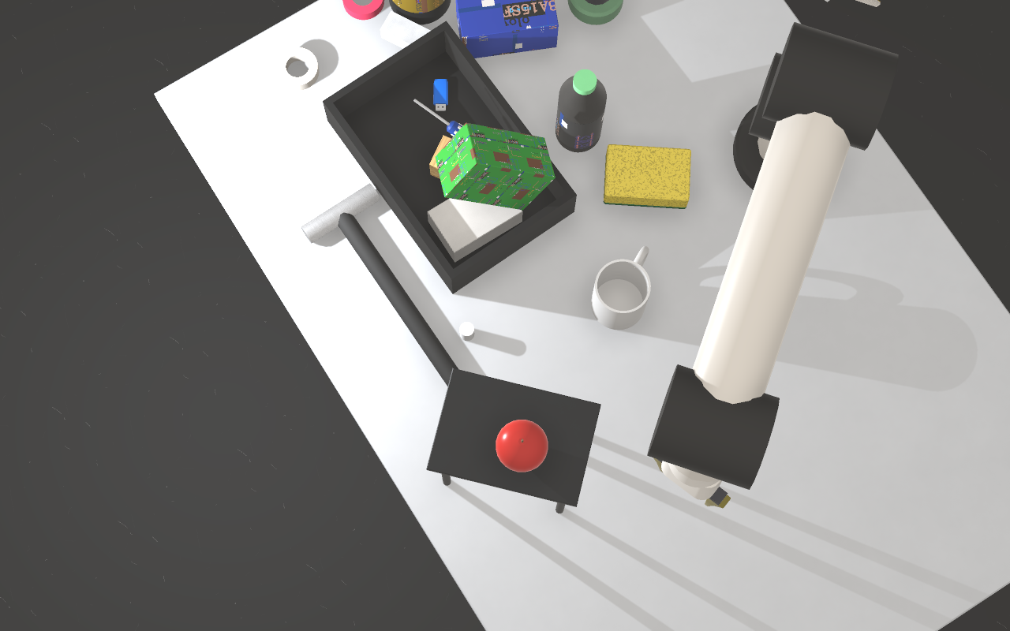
Estimate the camera's range to the surface at (473,192). In metres, please.
around 2.29 m

Which one is closer to the lens, the box at (470,225) or the surface at (28,382), in this image?
the box at (470,225)

Quick one: depth of the surface at (603,285) in metres?
around 2.37 m

Give the depth of the bottle at (580,111) relative to the camera. In metres, please.
around 2.29 m

Looking at this photo, what's the depth of the sponge at (647,176) in metres?
around 2.37 m

For this image, is the camera closer to the surface at (355,248) or not, when compared with the surface at (764,431)? Reply YES or NO.
NO

Distance of the surface at (397,98) from the lens in metres?
around 2.44 m

